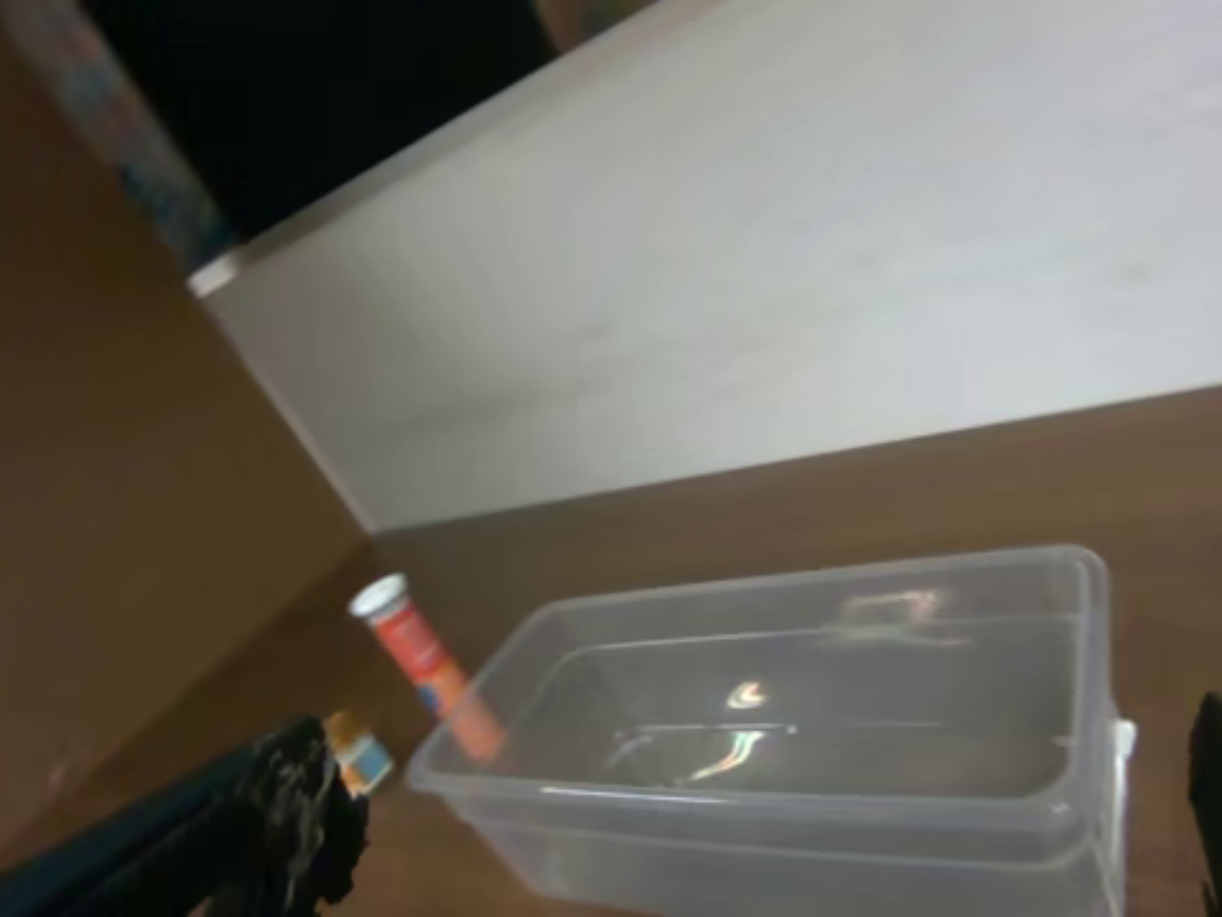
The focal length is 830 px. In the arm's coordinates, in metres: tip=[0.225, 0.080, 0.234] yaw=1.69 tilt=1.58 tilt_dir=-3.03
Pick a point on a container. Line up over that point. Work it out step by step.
Container: pixel (815, 742)
Where the gripper would land: below the picture
Error right in the picture ≈ -0.058 m
Error up in the picture ≈ 0.269 m
Picture right, in the arm's axes = (cos(yaw), sin(yaw)) = (cos(1.69), sin(1.69)) = (-0.119, 0.993)
Picture up, in the arm's axes = (-sin(yaw), cos(yaw)) = (-0.993, -0.119)
Move = error right * picture right + error up * picture up = -0.058 * (-0.119, 0.993) + 0.269 * (-0.993, -0.119) = (-0.260, -0.090) m
Target = tip + move = (0.225, 0.080) + (-0.260, -0.090) = (-0.035, -0.010) m
Length of the move = sqrt((-0.260)^2 + (-0.090)^2) = 0.275 m
Lined up to begin with (within 0.02 m)? 0.275 >= 0.02, so no
